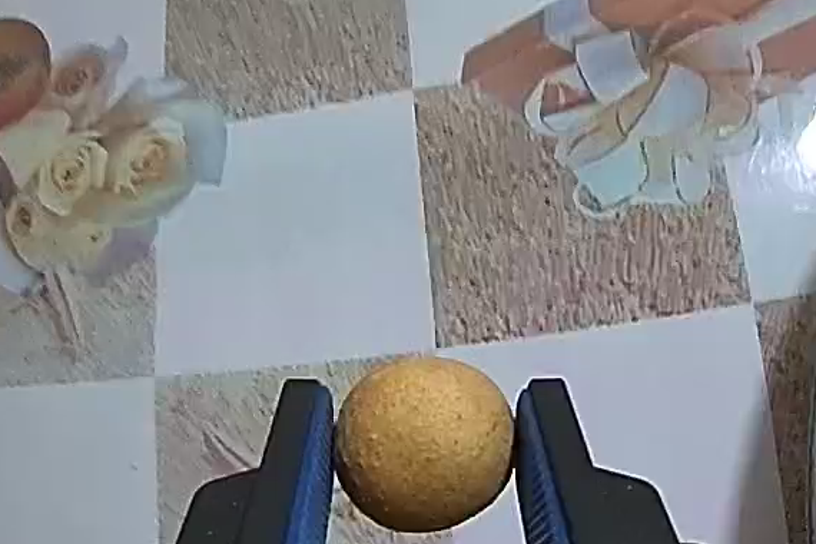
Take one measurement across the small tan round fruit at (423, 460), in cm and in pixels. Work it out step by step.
True span: about 2.3 cm
Opposite edges: (423, 355), (423, 531)
Span in pixels = 531 - 355 = 176 px
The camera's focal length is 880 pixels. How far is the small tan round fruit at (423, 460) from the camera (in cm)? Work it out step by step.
Distance from the camera = focal length * true span / span in pixels = 880 * 2.3 / 176 = 11.5 cm
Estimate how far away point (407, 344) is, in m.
0.184
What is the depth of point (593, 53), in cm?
19.8
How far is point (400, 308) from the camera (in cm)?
18.7
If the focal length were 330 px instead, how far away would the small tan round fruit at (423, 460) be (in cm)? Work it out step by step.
Distance from the camera = focal length * true span / span in pixels = 330 * 2.3 / 176 = 4.3 cm
